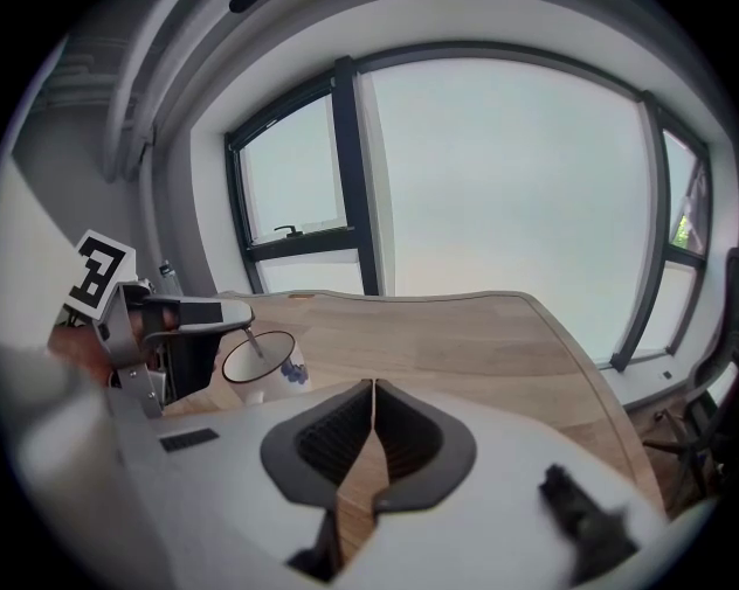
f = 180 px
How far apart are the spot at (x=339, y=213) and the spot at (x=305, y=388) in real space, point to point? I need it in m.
Approx. 0.864 metres
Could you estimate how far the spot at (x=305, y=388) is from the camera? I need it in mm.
Approx. 163 millimetres
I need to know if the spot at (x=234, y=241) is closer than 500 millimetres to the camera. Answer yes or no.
No
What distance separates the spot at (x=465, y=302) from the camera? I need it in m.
Approx. 0.398 metres
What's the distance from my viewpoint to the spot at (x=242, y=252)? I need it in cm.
Approx. 107.9 centimetres
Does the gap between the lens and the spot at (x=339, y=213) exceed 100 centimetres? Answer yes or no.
No
